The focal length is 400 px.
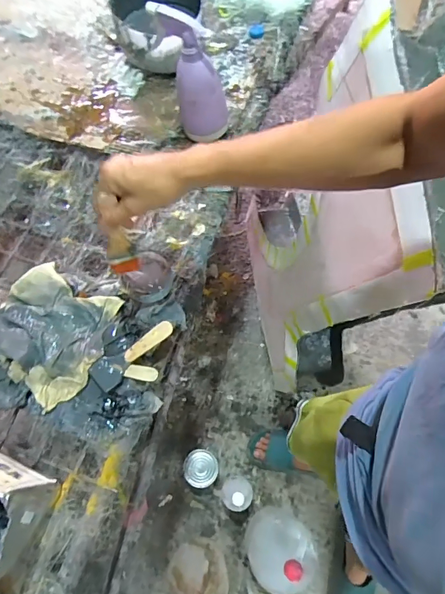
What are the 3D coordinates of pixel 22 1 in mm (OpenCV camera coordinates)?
(-400, -590, 794)

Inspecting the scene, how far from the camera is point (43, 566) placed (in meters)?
0.49

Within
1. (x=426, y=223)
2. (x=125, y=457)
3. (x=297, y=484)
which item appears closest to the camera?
(x=426, y=223)

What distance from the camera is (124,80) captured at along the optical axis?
0.76m

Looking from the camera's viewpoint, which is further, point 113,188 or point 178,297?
point 178,297

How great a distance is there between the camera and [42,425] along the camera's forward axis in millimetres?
545

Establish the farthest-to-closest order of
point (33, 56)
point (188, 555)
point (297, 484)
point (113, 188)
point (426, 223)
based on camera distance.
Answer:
point (297, 484) → point (188, 555) → point (33, 56) → point (426, 223) → point (113, 188)

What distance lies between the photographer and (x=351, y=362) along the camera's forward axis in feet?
4.37

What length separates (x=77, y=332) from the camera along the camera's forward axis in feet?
1.86

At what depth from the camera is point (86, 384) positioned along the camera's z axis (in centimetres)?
54.6

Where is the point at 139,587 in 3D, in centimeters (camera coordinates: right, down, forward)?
(-22.8, 79.5, 108.8)

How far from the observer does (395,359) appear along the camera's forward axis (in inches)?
52.25

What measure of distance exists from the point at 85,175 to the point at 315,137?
479 millimetres

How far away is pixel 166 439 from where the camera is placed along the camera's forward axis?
4.010ft

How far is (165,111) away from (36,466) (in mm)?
618

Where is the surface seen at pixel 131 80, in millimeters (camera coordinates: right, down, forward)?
(-173, -410, 753)

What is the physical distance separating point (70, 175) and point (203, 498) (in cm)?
95.9

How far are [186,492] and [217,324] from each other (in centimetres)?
51.9

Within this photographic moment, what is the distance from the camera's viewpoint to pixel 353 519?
0.48m

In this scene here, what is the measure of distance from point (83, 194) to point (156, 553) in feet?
3.28

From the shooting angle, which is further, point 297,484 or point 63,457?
point 297,484

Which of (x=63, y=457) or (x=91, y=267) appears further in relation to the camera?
(x=91, y=267)

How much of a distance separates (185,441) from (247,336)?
384 millimetres
